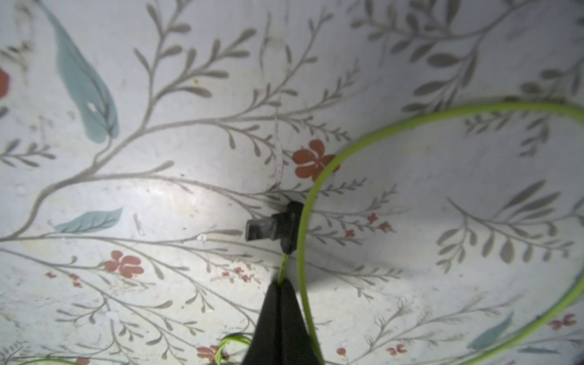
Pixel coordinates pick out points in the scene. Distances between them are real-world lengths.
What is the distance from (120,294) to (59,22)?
0.326ft

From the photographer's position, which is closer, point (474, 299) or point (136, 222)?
point (136, 222)

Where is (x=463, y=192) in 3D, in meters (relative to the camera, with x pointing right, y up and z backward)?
(0.064, -0.005, -0.073)

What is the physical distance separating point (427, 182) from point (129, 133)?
9.8 centimetres

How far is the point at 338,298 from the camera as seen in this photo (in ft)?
0.324

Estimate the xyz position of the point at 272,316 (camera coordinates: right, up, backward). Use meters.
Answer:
(-0.004, -0.046, -0.073)

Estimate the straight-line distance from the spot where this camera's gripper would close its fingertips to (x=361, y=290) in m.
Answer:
0.036

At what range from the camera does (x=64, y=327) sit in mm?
107

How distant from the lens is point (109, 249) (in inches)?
3.25

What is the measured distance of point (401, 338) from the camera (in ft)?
0.378

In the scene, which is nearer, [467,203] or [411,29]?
[411,29]

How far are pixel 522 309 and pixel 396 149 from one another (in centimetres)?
11.8

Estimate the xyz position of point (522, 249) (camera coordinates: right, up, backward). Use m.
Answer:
(0.100, -0.027, -0.085)

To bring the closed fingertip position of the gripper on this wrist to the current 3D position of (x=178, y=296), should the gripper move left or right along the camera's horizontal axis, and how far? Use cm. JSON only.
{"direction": "left", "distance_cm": 5.0}

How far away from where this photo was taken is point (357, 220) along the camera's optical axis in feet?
0.254

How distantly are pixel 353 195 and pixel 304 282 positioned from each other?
0.044 meters

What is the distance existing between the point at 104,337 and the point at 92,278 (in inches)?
1.85

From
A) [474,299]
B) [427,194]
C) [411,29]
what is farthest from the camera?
[474,299]

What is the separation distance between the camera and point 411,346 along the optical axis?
4.70 inches

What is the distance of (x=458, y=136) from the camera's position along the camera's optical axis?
0.063 meters

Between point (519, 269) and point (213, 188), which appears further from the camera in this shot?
point (519, 269)

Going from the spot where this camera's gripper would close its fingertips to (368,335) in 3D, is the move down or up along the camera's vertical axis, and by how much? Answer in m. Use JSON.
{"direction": "down", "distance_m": 0.030}

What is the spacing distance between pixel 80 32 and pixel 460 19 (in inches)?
3.67

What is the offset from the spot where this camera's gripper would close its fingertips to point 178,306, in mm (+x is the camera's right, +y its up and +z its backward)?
(-52, -7, -5)

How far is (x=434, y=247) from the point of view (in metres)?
0.084

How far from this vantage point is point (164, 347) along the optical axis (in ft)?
0.382

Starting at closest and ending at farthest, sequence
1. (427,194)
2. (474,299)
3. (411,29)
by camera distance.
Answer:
(411,29)
(427,194)
(474,299)
